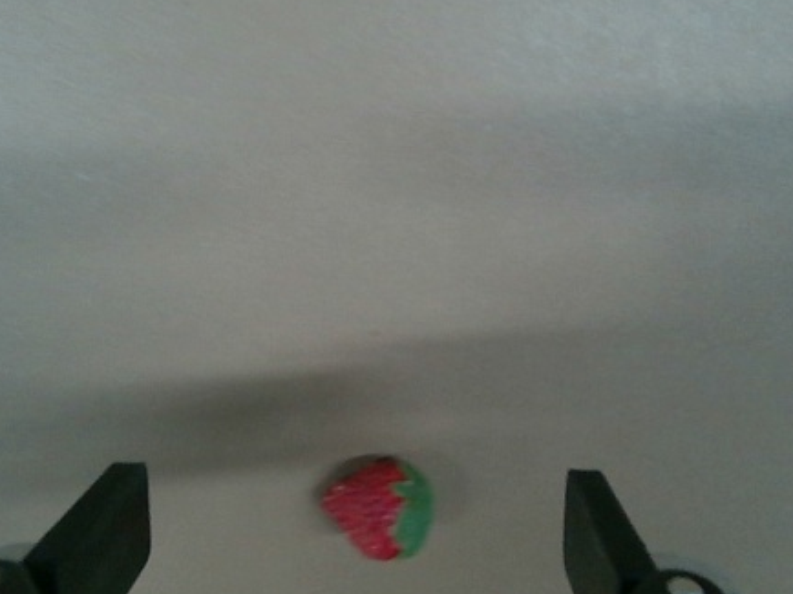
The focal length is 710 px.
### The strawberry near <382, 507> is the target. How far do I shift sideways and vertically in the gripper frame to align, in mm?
right 4 millimeters, down 28 millimeters

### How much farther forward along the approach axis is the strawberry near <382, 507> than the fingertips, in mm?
approximately 60 millimeters

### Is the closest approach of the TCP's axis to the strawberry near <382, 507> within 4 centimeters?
yes

